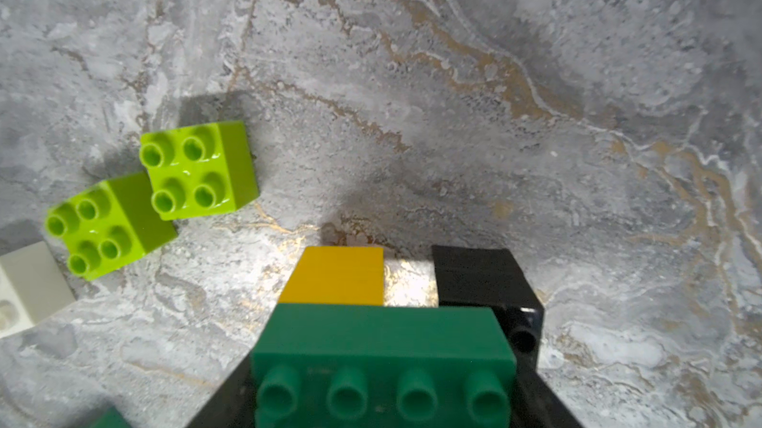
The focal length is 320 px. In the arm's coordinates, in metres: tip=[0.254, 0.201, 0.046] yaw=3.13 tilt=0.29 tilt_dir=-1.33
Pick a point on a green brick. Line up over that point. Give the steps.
Green brick: at (195, 159)
Going straight down, the gripper lands at: (394, 288)
Error right in the picture ≈ -0.069 m
Error up in the picture ≈ 0.052 m
Picture right, in the arm's axes = (cos(yaw), sin(yaw)) = (cos(3.13), sin(3.13)) = (-1.000, 0.012)
Picture up, in the arm's axes = (-sin(yaw), cos(yaw)) = (-0.012, -1.000)
Move = error right * picture right + error up * picture up = -0.069 * (-1.000, 0.012) + 0.052 * (-0.012, -1.000) = (0.068, -0.053) m
Goal = tip + move = (0.254, 0.201) + (0.068, -0.053) = (0.322, 0.148) m
Length of the move = sqrt(0.068^2 + (-0.053)^2) = 0.086 m
Lined up already (within 0.02 m)? 0.086 >= 0.02, so no
